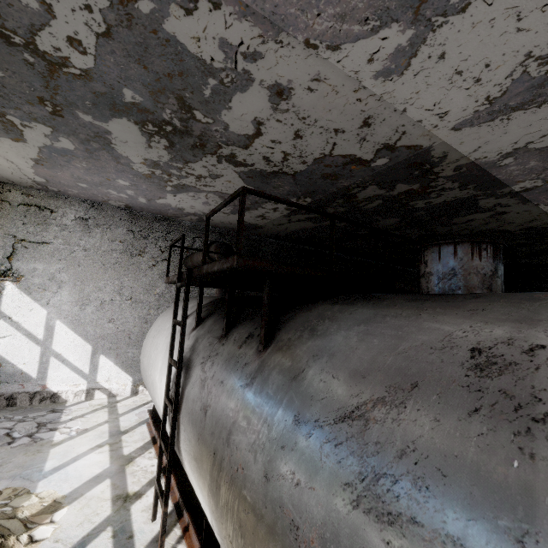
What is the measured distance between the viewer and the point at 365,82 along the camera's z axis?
409 cm

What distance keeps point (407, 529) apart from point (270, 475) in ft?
3.33

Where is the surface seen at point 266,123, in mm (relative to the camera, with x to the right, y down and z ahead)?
(-136, -2817, 5137)

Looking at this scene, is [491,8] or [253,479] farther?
[491,8]

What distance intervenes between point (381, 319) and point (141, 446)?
705 centimetres

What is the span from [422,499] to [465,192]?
27.3 feet

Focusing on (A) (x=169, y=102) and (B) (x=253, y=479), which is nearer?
(B) (x=253, y=479)

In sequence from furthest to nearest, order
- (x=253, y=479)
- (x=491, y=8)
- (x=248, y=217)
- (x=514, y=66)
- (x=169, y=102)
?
(x=248, y=217), (x=169, y=102), (x=514, y=66), (x=491, y=8), (x=253, y=479)

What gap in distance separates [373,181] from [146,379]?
24.8ft

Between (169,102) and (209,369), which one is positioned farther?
(169,102)

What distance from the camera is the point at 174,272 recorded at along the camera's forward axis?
11156 mm

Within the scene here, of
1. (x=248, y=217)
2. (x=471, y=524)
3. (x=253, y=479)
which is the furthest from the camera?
(x=248, y=217)

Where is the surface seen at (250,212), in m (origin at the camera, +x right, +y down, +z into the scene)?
(-0.87, -2.25, 10.07)

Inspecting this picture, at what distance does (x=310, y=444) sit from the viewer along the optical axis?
176 cm

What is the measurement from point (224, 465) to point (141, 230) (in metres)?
10.0

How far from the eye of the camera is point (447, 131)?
16.5 ft

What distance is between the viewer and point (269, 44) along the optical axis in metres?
3.59

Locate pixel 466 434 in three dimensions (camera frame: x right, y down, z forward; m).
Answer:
(0.86, 0.72, 1.22)

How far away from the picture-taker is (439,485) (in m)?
1.18

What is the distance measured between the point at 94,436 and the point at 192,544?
4.48 meters

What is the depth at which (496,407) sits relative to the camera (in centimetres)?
123

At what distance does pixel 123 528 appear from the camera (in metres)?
4.20

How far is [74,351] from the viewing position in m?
9.27
